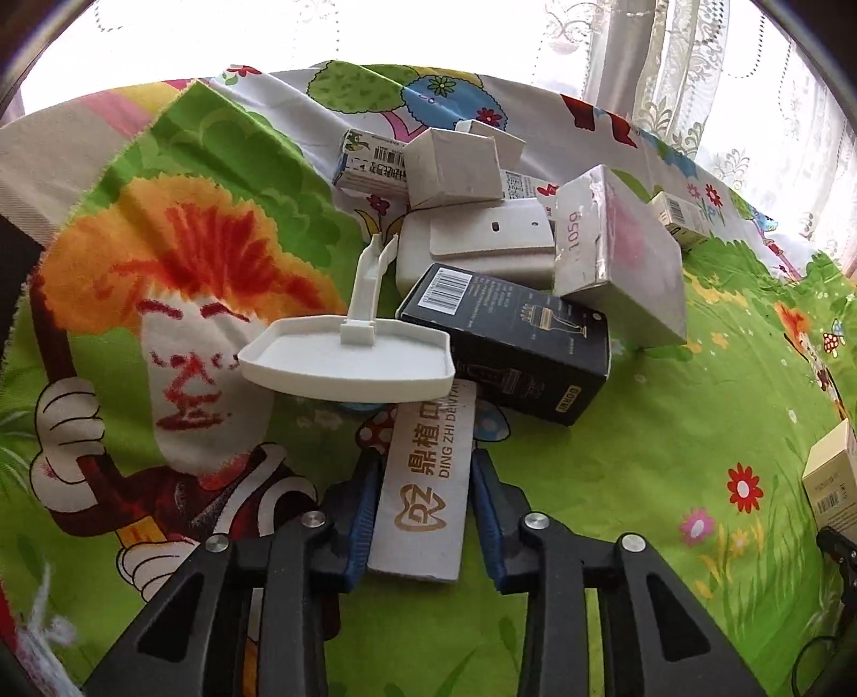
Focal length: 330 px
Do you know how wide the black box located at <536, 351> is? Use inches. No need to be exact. approx. 2 in
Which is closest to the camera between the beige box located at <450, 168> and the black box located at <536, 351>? the black box
